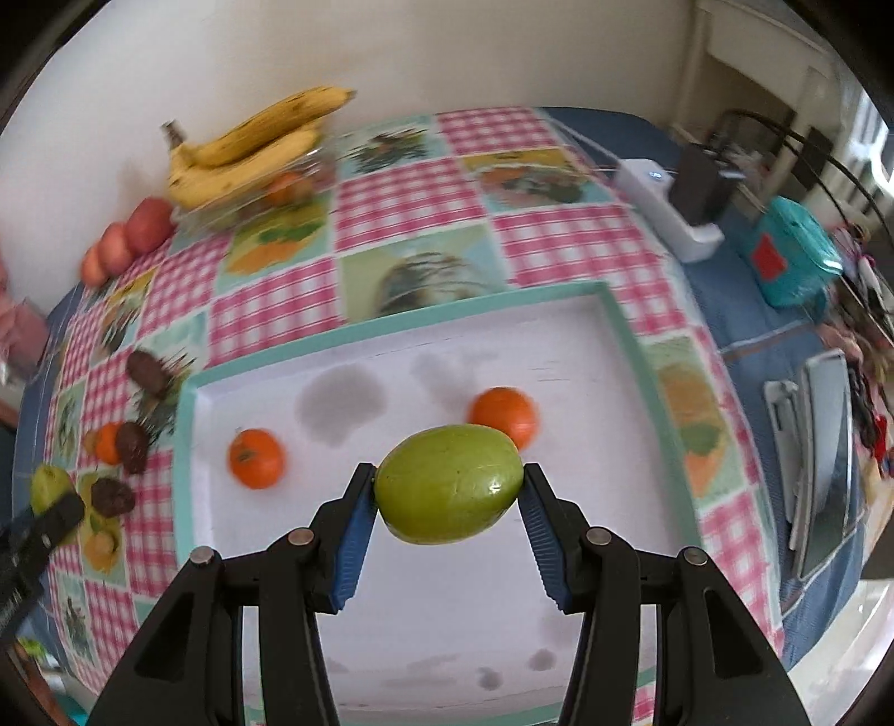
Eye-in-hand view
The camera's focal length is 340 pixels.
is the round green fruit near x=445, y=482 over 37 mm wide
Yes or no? yes
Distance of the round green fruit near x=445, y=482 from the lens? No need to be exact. 100 mm
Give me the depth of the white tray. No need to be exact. 148 mm
